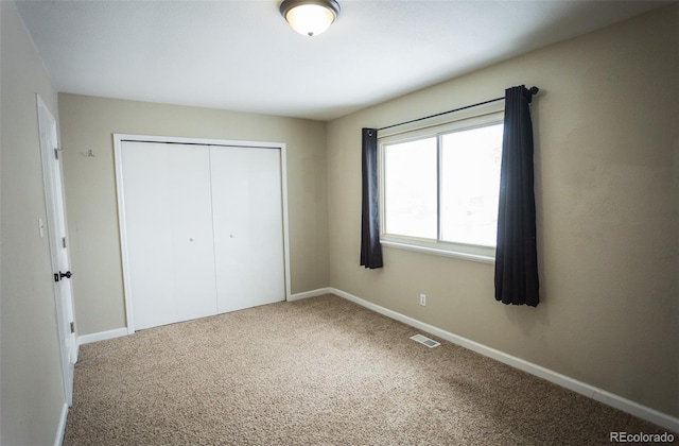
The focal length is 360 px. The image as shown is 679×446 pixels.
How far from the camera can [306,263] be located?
4.77 meters

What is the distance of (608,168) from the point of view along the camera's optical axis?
2205 millimetres

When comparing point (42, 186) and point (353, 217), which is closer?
point (42, 186)

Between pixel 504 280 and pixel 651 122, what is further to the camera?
pixel 504 280

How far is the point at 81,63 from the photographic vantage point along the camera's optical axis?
8.37 feet

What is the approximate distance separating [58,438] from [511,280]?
2951mm

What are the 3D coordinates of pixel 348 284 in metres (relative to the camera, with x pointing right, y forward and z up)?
(0.11, 4.62, -0.78)

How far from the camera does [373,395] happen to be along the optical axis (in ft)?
8.04

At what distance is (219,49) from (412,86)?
5.69 ft

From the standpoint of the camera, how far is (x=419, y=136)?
3.50 meters

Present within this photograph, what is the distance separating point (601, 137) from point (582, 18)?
0.69m

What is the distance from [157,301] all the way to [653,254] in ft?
13.7

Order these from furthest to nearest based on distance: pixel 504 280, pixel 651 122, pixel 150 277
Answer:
pixel 150 277
pixel 504 280
pixel 651 122

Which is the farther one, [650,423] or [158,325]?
[158,325]

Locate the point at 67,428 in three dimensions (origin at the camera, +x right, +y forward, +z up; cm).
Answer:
(-162, 216, -122)

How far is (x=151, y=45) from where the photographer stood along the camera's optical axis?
2285mm

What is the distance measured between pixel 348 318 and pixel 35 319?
2.78m

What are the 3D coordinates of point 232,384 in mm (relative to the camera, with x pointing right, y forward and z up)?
(-771, 2619, -1170)

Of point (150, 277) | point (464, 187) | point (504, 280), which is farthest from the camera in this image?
point (150, 277)

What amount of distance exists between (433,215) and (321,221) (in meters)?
1.77

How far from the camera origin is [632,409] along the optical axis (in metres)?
2.16

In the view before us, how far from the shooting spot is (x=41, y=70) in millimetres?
2484

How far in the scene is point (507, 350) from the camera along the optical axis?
282 cm
